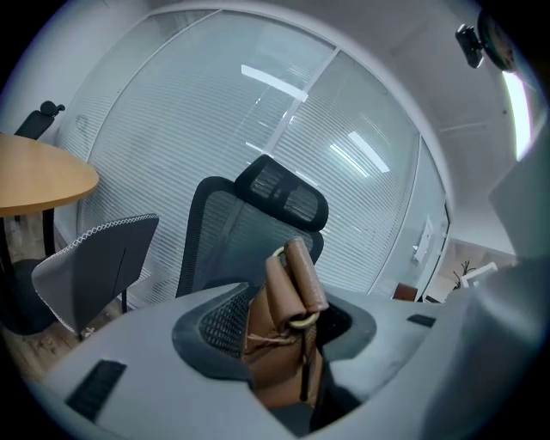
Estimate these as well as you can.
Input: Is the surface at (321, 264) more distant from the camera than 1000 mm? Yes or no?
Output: no
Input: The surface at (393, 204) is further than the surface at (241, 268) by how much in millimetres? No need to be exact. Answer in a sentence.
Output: The surface at (393, 204) is 340 mm farther back.
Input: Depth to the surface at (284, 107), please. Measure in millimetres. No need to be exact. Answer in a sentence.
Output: I'd say 517 mm.
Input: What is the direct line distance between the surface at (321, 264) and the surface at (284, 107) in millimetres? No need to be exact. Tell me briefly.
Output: Straight line: 836 mm.
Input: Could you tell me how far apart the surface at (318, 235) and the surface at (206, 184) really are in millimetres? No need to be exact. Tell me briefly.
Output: About 477 mm apart.
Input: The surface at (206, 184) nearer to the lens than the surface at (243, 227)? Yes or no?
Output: yes
